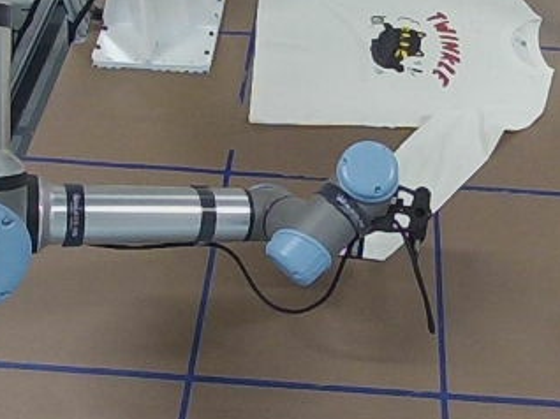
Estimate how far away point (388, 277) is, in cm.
112.8
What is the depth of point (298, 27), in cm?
149.8
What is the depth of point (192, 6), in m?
1.415
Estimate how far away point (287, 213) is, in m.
0.830
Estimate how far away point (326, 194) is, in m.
0.809
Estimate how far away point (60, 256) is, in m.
1.152
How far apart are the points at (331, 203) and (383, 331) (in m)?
0.350
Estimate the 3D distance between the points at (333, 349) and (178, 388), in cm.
25.1
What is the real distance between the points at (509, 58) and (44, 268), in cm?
104.4
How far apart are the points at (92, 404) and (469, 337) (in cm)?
60.5
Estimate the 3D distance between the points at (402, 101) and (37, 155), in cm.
74.1
